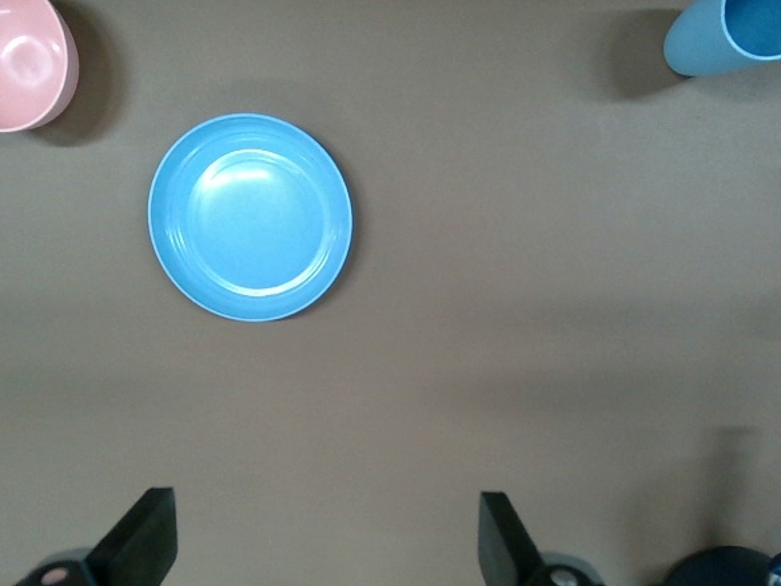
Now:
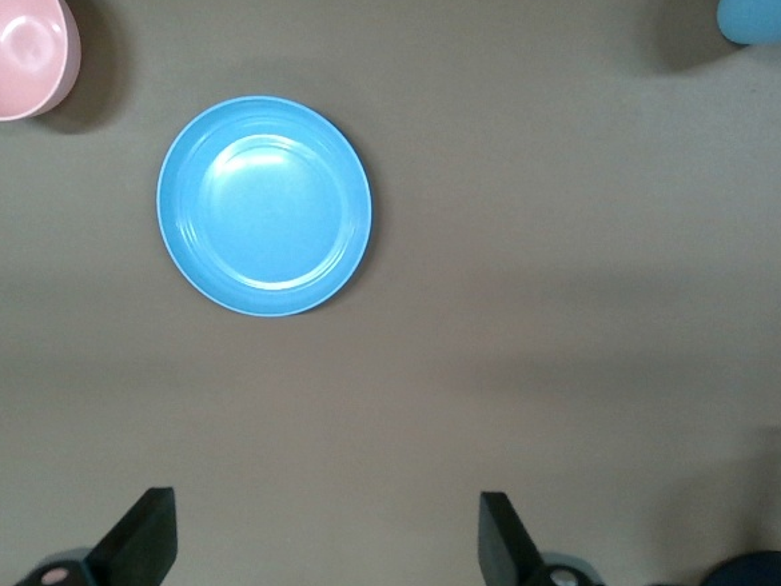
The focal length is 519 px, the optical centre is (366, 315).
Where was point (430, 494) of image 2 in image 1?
[408, 495]
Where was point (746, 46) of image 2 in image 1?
[691, 77]
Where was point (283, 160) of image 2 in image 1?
[269, 174]
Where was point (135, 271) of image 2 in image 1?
[124, 278]
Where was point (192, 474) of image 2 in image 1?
[176, 477]
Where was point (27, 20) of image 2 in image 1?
[28, 39]
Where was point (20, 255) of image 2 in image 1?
[12, 262]
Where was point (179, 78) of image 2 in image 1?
[172, 95]
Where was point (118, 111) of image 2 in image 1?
[112, 125]
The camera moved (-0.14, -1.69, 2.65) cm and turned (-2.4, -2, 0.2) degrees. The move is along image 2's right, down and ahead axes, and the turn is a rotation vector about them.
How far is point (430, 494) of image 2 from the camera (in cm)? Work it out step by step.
Same point in image 1: (408, 495)
Lens distortion: small
With the camera's turn undone = (408, 495) rotated by (2.4, 2, -0.2) degrees = (426, 471)
Disparity in y = 471 - 494 = -23 px
Pixels from centre = 471 - 315 = 156 px
Depth = (focal length · move down - pixels from centre · move ahead) / disparity = (519 · (-1.69) - 156 · 2.65) / (-23) = (-877.11 - 413.4) / (-23) = -1290.51 / (-23) = 56.1 cm
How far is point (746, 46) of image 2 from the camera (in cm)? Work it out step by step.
Same point in image 1: (691, 77)
Lens distortion: small
With the camera's turn undone = (691, 77) rotated by (2.4, 2, -0.2) degrees = (723, 43)
Disparity in x = 723 - 746 = -23 px
Pixels from centre = 723 - 366 = 357 px
Depth = (focal length · move right - pixels from centre · move ahead) / disparity = (519 · (-0.14) - 357 · 2.65) / (-23) = (-72.66 - 946.05) / (-23) = -1018.71 / (-23) = 44.3 cm
